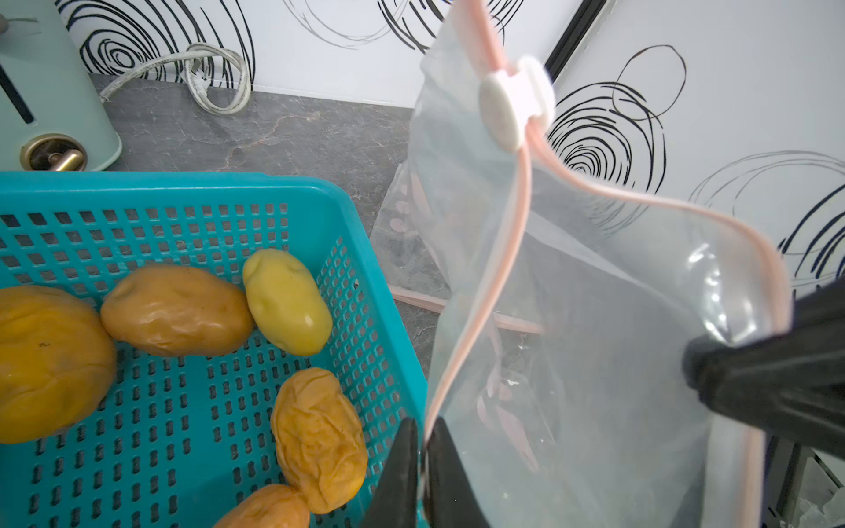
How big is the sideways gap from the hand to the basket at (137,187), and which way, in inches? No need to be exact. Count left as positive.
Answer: 7
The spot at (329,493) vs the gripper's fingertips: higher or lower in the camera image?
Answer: lower
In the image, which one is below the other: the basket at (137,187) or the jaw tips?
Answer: the jaw tips
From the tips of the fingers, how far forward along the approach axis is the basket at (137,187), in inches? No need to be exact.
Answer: 5
